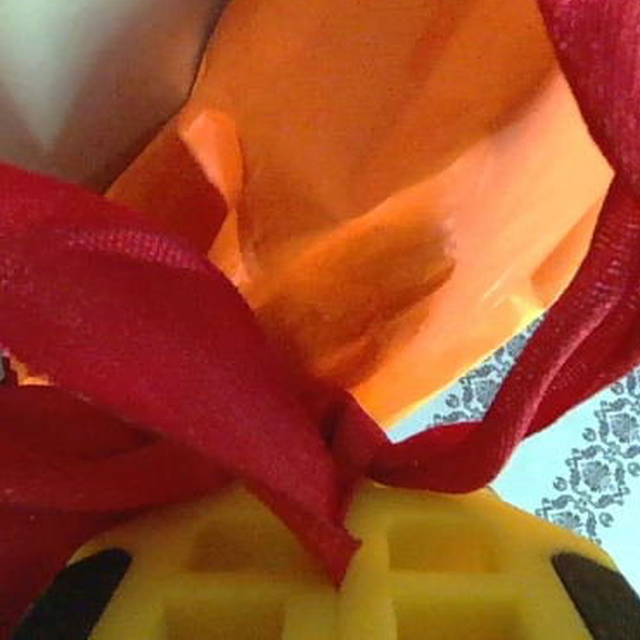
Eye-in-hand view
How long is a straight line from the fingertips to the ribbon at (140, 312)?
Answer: ~51 mm
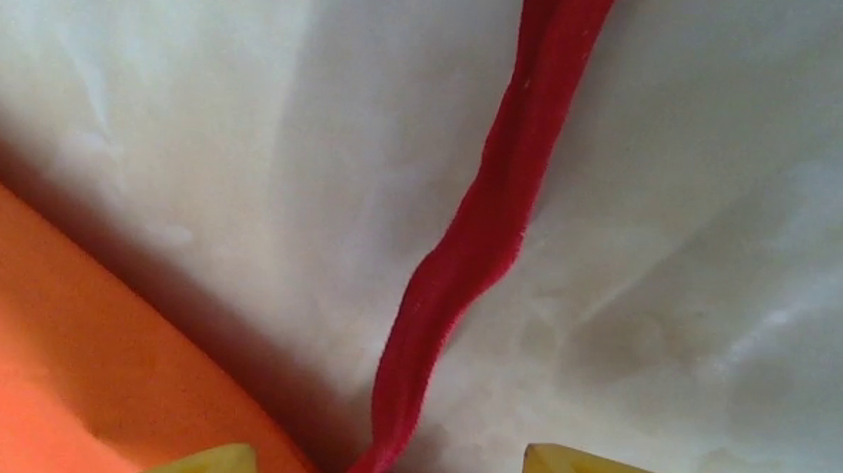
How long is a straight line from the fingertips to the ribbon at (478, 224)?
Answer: ~44 mm
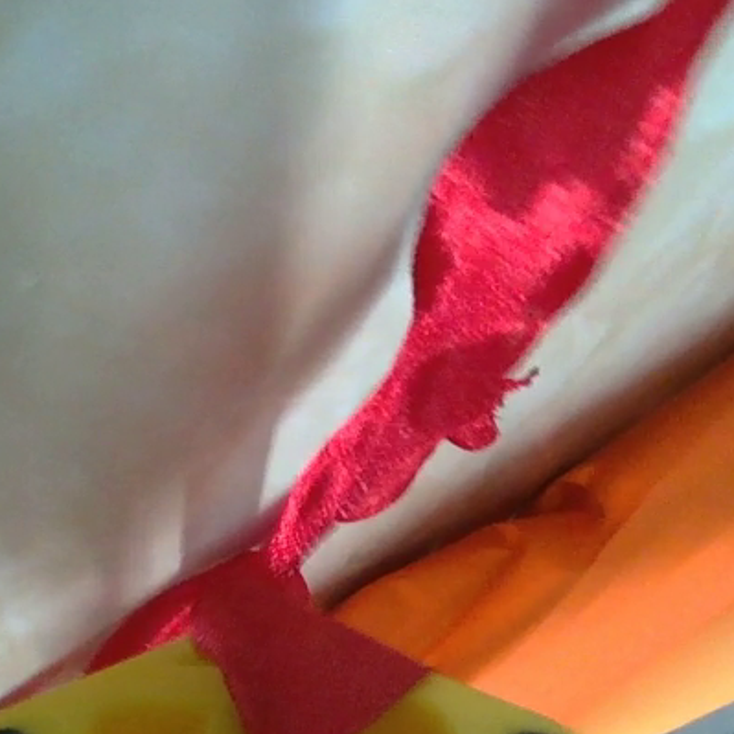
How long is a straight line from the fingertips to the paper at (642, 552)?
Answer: ~133 mm
